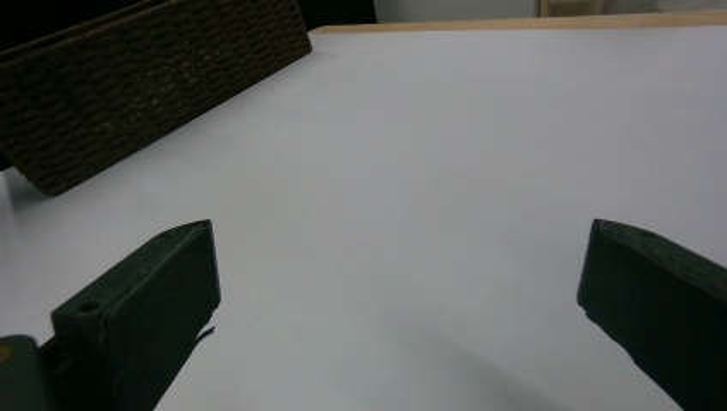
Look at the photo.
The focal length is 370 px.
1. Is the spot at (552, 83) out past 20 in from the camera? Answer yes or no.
No.
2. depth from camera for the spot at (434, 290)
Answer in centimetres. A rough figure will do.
I'd say 17 cm.
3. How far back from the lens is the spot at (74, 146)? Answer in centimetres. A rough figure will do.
Looks like 38 cm.
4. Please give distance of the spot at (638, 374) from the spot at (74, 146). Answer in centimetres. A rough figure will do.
About 47 cm, straight-line.
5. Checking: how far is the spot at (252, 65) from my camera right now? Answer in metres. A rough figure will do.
It's about 0.48 m away.
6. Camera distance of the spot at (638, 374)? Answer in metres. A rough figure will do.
Depth: 0.12 m.
